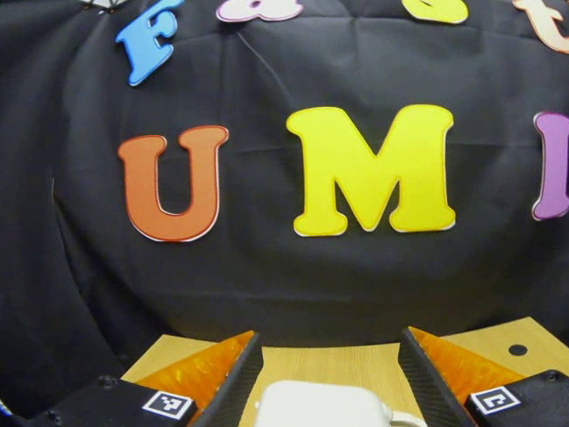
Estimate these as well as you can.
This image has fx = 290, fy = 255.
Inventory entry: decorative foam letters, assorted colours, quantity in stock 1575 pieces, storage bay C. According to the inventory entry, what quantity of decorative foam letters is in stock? The quantity in stock is 1575 pieces.
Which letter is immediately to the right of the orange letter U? The yellow letter M is immediately to the right of the orange letter U.
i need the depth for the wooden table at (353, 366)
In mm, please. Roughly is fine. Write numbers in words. Five hundred four millimetres.
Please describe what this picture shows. The picture shows colourful letters, including an orange U and a yellow M, on a black cloth backdrop behind a light wooden surface, with a gripper with orange parts and a rounded white object in the foreground.
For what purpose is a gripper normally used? A gripper is normally used for grasping and holding objects.
